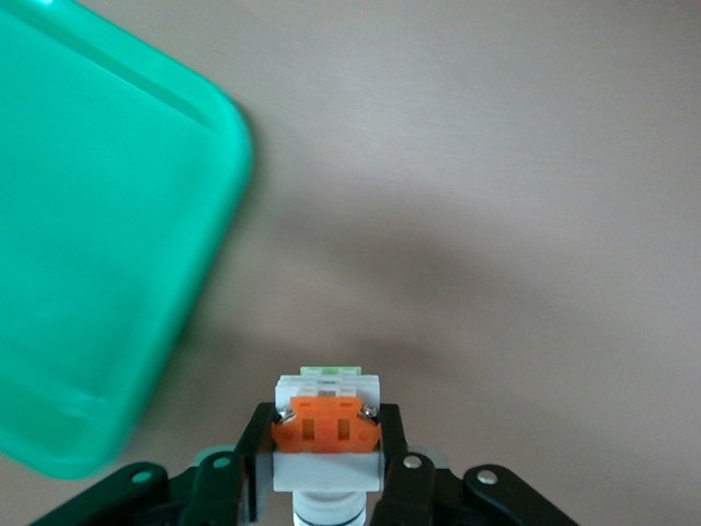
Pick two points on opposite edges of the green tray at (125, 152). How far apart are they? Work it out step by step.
Physical size ~ 23.5 cm
Edge pixels: (125, 33), (125, 438)
Apparent size = 438 - 33 = 405 px
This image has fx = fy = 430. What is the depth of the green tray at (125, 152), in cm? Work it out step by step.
Distance from the camera = focal length * physical size / apparent size = 430 * 23.5 / 405 = 25.0 cm
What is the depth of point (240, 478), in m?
0.110
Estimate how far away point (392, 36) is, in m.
0.217
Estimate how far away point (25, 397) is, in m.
0.286
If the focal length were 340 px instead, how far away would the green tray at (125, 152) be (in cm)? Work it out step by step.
Distance from the camera = focal length * physical size / apparent size = 340 * 23.5 / 405 = 19.7 cm
